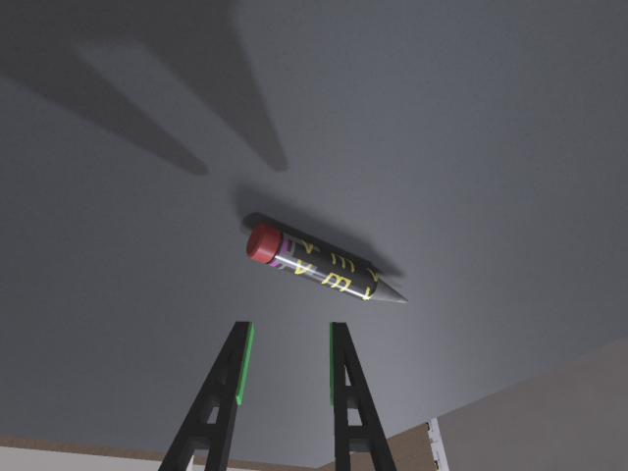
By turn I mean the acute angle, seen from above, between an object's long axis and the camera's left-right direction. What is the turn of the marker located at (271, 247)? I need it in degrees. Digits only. 35
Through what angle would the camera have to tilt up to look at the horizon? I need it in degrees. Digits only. 43
